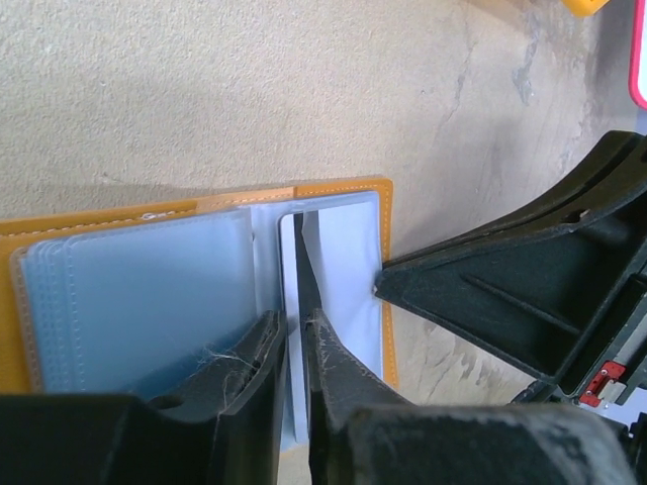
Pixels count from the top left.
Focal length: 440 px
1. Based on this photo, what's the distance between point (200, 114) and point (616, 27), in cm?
45.0 cm
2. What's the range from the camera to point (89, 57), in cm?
It's about 10.7 cm away.
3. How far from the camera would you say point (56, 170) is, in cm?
Around 10.5 cm.
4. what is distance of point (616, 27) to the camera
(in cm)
Its depth is about 40.9 cm.
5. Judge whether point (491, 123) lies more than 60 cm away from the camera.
nope
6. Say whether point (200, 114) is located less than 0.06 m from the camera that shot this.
nope
